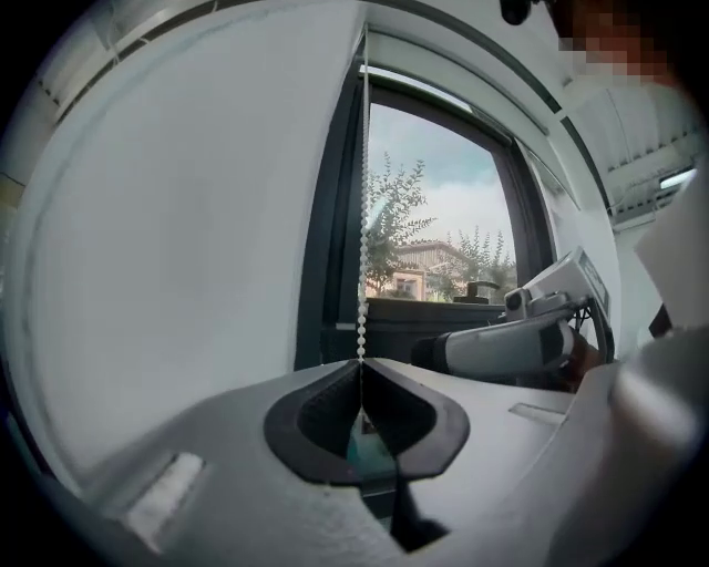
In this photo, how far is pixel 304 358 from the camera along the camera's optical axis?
0.710 feet

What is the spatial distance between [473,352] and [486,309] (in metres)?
0.38

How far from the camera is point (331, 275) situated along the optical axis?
0.895ft

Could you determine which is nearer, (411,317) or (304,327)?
(304,327)

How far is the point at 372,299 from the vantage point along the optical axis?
29.2 centimetres

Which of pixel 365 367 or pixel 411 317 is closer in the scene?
pixel 365 367

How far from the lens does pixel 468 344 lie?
7.0 cm

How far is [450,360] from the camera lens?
0.07 metres

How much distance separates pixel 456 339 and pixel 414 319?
232 millimetres

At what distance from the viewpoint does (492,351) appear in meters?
0.07

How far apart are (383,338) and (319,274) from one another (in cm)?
15.5

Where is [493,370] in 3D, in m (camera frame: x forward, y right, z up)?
(0.063, 0.068, -0.045)

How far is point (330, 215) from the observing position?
0.803 ft

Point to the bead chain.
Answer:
(363, 227)

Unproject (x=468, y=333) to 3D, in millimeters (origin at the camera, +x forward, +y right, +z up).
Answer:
(73, 57, -27)

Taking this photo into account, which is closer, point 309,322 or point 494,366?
point 494,366

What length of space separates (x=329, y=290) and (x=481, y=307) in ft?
1.15

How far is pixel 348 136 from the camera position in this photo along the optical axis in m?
0.29
